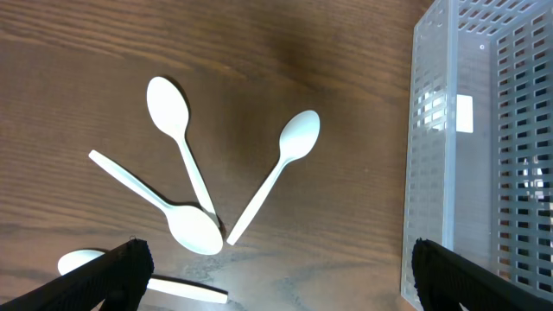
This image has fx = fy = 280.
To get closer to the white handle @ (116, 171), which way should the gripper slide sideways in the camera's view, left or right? left
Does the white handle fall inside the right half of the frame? no
